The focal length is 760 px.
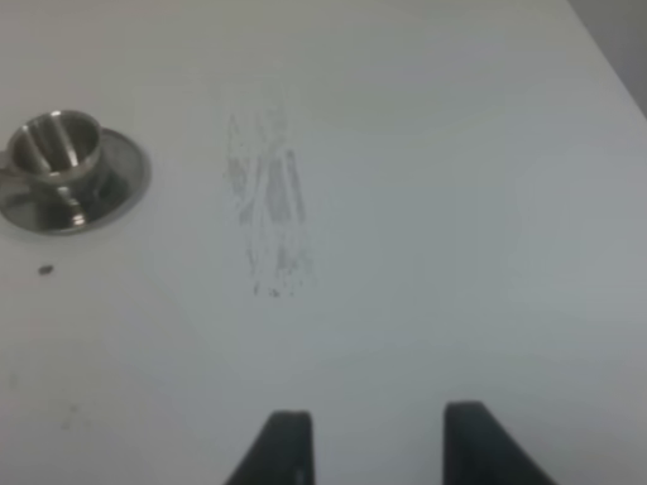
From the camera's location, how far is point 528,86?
54.1cm

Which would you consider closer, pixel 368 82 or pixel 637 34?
pixel 368 82

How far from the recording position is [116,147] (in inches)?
19.90

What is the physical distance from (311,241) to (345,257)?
2.4 cm

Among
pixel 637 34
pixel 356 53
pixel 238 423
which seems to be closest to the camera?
pixel 238 423

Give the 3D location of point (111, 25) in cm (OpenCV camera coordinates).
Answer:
(-16.7, -17.1, 61.3)

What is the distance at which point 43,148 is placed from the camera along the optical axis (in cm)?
48.0

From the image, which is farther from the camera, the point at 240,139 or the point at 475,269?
the point at 240,139

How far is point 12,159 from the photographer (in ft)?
1.51

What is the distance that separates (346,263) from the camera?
0.44 metres

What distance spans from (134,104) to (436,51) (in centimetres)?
22.5

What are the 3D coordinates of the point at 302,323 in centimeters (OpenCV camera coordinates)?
(-1.1, 4.5, 41.7)

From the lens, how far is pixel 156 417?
0.38 m

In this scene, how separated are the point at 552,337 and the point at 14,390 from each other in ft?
0.93

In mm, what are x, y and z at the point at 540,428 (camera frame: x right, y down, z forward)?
(106, 91, 371)

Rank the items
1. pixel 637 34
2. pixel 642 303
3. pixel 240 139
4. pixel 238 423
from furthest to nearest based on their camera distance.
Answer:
pixel 637 34 > pixel 240 139 > pixel 642 303 > pixel 238 423

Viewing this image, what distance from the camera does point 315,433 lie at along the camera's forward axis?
37.4cm

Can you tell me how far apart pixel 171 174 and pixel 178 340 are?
0.13 m

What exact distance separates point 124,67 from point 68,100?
0.05m

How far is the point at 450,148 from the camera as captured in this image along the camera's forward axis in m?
0.50

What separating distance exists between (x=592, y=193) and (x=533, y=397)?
152 millimetres

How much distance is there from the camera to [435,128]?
51.7cm

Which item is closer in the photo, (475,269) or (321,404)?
(321,404)
